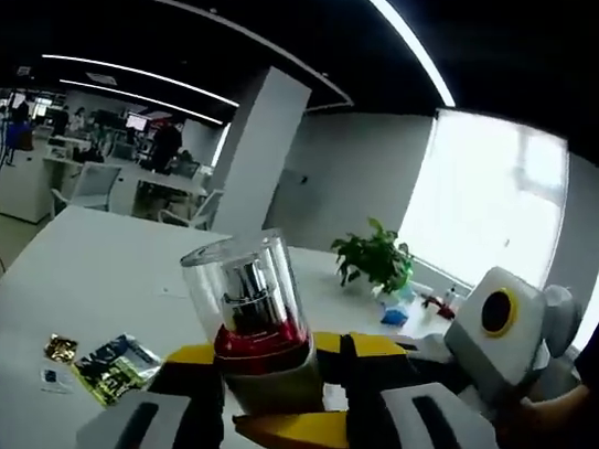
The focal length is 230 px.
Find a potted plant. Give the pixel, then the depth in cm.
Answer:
(374, 258), 99.4 cm

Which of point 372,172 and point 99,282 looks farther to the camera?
point 372,172

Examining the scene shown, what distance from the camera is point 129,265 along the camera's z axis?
1.826 ft

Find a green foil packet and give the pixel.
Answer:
(115, 365)

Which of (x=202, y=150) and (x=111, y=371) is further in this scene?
(x=202, y=150)

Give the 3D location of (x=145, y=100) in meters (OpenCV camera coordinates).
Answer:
(-3.547, -2.943, 4.008)

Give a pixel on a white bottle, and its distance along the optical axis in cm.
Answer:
[253,319], 7.1 cm

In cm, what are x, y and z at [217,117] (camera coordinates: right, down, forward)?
(-201.6, -271.6, 519.0)

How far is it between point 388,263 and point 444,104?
2501mm

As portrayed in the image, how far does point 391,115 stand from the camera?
2.796 meters

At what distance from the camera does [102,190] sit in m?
1.331

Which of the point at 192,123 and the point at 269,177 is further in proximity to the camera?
the point at 192,123

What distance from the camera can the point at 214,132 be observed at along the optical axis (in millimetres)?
5319

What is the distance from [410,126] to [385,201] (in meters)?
1.052

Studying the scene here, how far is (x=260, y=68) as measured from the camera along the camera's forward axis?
290.0 centimetres

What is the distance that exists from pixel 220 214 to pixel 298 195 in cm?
141.1

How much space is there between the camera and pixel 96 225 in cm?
65.8

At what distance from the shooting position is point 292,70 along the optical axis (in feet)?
9.482

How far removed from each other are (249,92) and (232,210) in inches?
70.02

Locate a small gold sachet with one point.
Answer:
(60, 349)

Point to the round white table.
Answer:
(71, 286)

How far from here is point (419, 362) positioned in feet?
0.368
